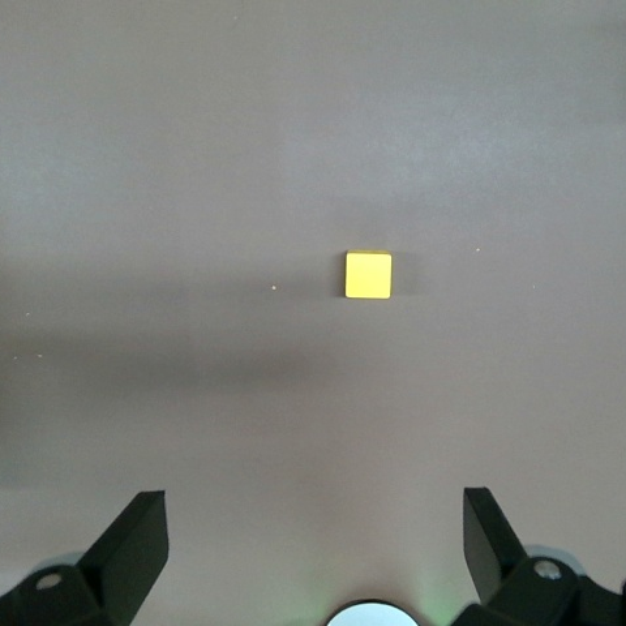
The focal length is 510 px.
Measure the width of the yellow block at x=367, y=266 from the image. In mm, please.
49 mm
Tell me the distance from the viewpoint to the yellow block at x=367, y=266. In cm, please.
56.1 cm
